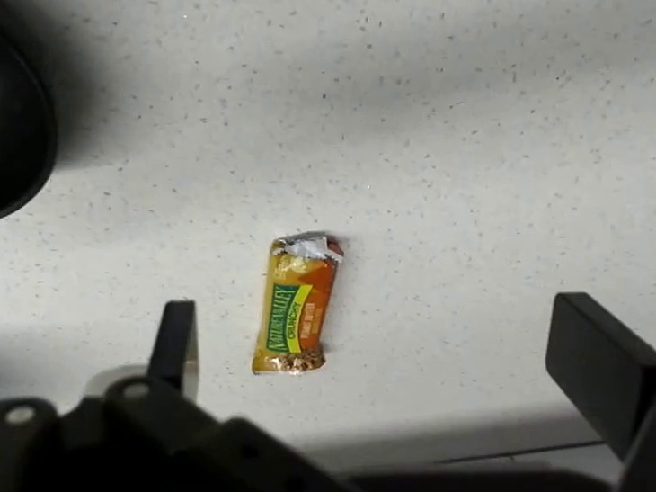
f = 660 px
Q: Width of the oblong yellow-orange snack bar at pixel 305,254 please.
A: roughly 4.0 cm
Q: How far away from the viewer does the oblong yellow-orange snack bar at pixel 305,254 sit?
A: I'd estimate 40.0 cm.
